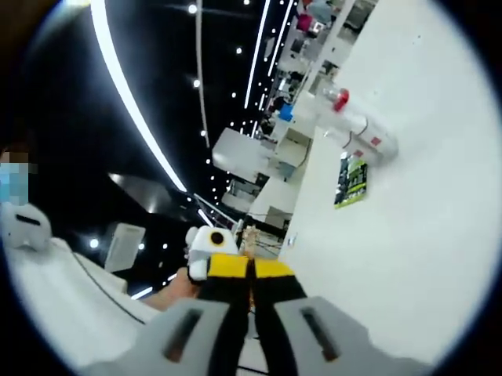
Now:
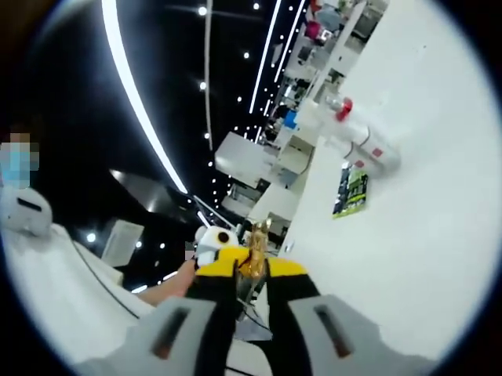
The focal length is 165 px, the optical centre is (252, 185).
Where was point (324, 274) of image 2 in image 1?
[328, 265]
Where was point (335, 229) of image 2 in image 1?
[337, 220]
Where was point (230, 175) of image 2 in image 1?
[228, 171]
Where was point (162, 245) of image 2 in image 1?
[165, 246]
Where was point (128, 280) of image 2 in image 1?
[132, 285]
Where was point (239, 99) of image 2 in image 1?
[233, 94]
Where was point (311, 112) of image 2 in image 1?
[306, 104]
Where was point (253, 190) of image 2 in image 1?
[252, 185]
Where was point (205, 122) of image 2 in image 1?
[201, 120]
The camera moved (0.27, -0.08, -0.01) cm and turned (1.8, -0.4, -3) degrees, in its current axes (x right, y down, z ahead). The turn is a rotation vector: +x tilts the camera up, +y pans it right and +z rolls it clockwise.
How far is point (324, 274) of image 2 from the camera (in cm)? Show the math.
In image 1: (328, 265)
Lens distortion: too large to triangulate
Estimated depth ≈ 26.1 cm
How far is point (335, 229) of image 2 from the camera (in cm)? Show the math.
In image 1: (337, 220)
Lens distortion: too large to triangulate
Estimated depth ≈ 31.0 cm
